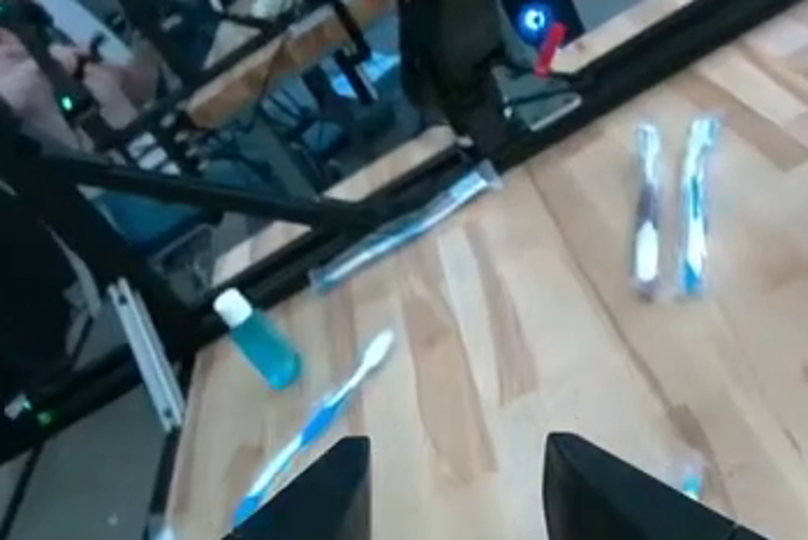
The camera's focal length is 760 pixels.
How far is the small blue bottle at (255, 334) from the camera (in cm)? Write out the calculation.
Physical size ≈ 9.4 cm
Edge pixels: (220, 293), (293, 380)
Apparent size = √((293 - 220)² + (380 - 293)²) = 114 px
Depth = focal length · physical size / apparent size = 760 · 9.4 / 114 = 62.7 cm
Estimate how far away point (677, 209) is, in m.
0.524
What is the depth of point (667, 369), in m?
0.429
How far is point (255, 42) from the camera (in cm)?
169.6
